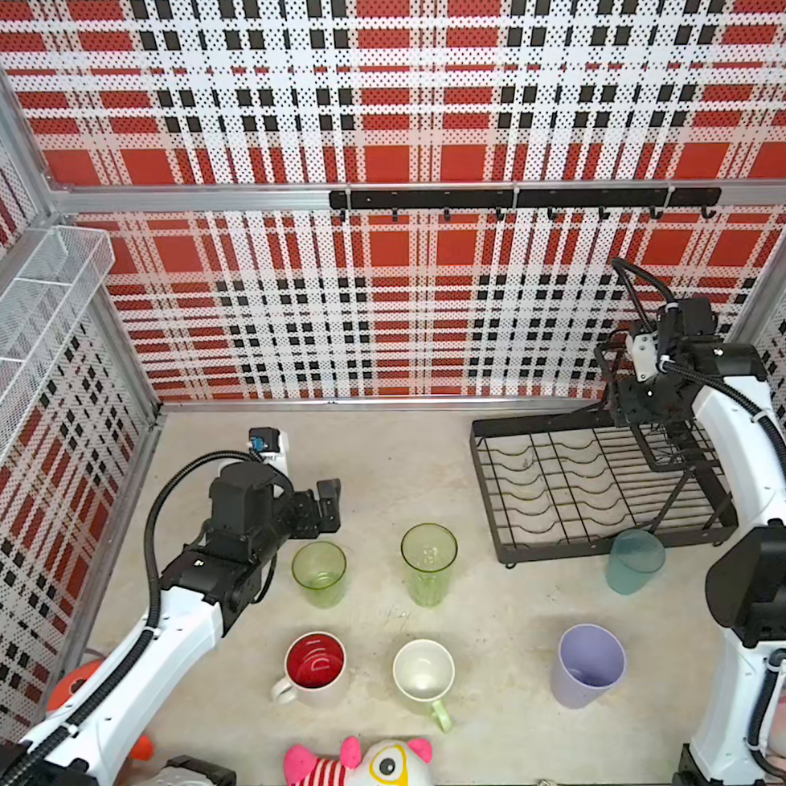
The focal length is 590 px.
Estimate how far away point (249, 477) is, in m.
0.620
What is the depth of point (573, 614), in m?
0.941
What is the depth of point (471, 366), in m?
1.244
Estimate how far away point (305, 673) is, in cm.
87.2
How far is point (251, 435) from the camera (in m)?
0.714
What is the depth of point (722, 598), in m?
0.582
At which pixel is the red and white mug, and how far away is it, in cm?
(314, 661), 86.6 cm
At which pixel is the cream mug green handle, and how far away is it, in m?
(424, 671), 0.871 m
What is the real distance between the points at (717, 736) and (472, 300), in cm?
78.9
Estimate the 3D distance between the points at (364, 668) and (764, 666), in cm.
52.8
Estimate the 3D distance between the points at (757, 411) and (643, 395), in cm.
21.0
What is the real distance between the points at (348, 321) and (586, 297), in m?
0.452
